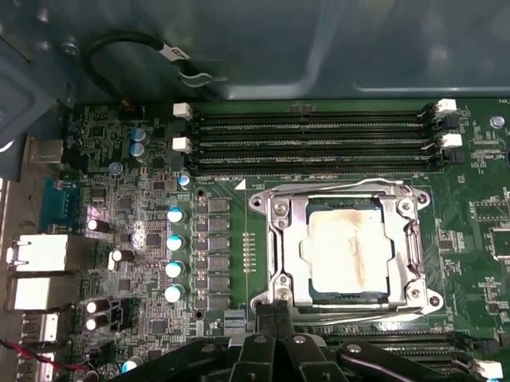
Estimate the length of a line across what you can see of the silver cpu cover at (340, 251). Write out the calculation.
Physical size: about 8.2 cm
Edge pixels: (268, 255), (421, 248)
Apparent size = sqrt((421 - 268)^2 + (255 - 248)^2) = 153 px
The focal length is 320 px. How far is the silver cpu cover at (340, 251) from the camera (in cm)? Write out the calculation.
Distance from the camera = focal length * physical size / apparent size = 320 * 8.2 / 153 = 17.2 cm
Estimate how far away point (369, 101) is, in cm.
19.0
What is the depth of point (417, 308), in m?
0.17
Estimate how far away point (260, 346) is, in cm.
10.4
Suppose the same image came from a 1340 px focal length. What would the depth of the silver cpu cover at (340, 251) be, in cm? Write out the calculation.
Distance from the camera = focal length * physical size / apparent size = 1340 * 8.2 / 153 = 71.8 cm
